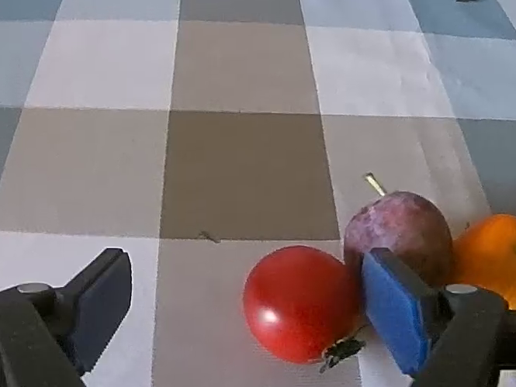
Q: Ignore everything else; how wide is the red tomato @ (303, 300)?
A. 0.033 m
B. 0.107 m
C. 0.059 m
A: A
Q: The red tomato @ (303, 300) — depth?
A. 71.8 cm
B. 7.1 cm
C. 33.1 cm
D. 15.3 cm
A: D
